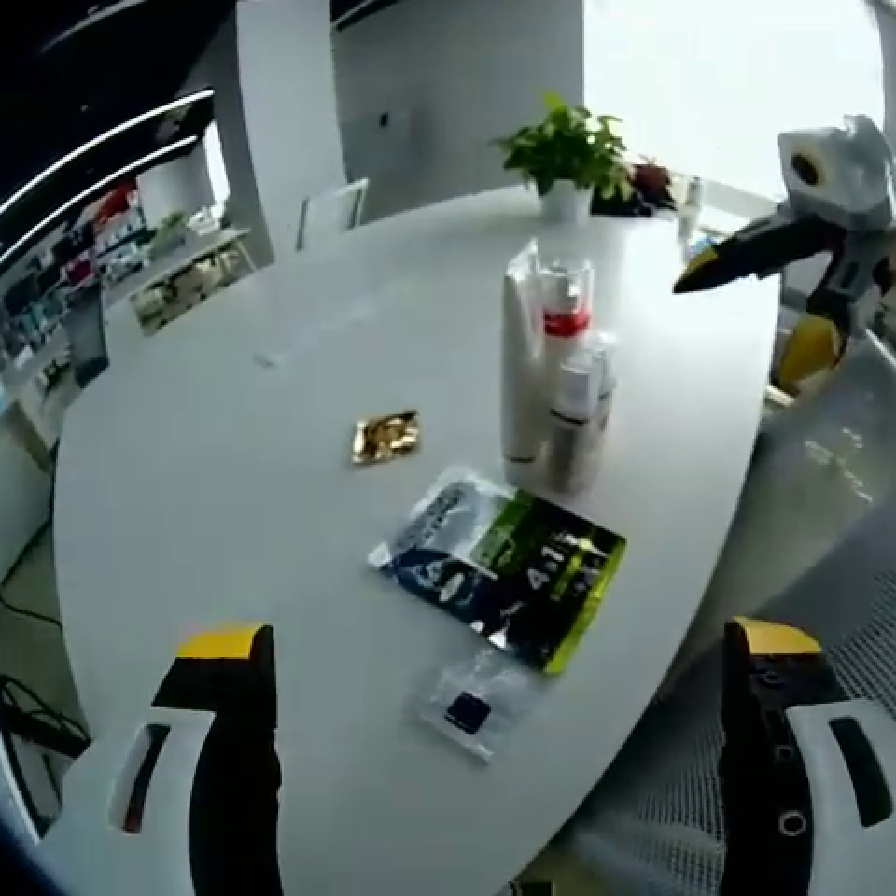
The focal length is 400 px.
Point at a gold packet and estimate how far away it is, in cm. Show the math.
Pixel: (385, 437)
Edge pixels: (352, 445), (418, 431)
Size in pixels = √((418 - 352)² + (445 - 431)²) = 67 px
Actual size ≈ 6.6 cm
Distance from the camera = focal length × actual size / size in pixels = 400 × 6.6 / 67 = 39.4 cm
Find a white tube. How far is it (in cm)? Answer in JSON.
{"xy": [523, 364], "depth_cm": 23.1}
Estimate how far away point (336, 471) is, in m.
0.345
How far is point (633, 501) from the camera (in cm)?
30.3
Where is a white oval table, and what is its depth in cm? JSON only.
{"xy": [279, 542], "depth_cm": 29.4}
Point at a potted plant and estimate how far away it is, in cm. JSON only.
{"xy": [564, 148], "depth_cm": 76.4}
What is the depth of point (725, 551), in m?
0.271
